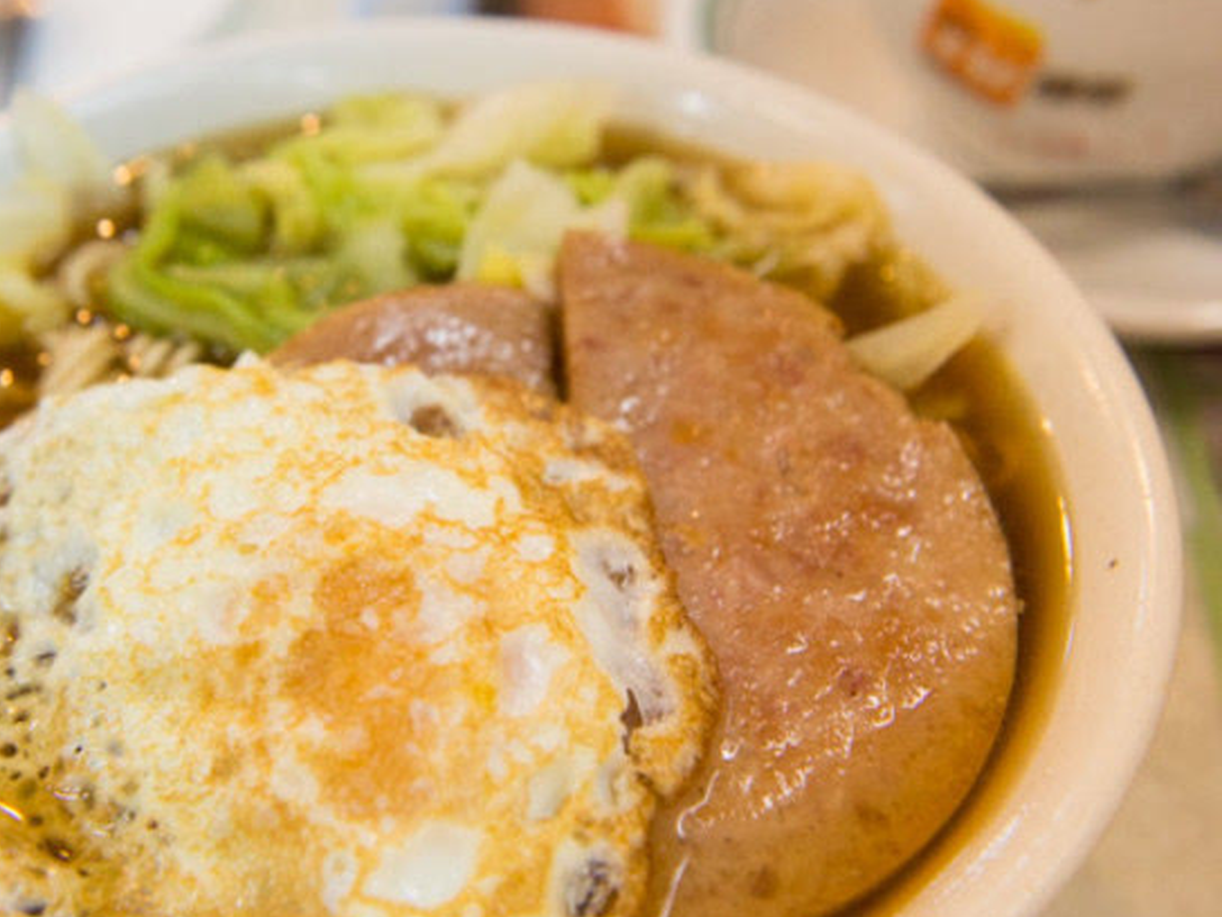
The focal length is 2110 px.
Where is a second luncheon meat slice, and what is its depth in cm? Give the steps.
Location: (796, 583)
Opposite edges: (715, 266), (870, 886)
Apparent span = sqrt((870 - 715)^2 + (886 - 266)^2) = 639 px
Physical span ≈ 8.5 cm
Distance = focal length * physical span / apparent span = 2110 * 8.5 / 639 = 28.1 cm
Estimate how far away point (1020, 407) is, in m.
0.302
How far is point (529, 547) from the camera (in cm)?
27.0
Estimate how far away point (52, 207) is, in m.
0.329
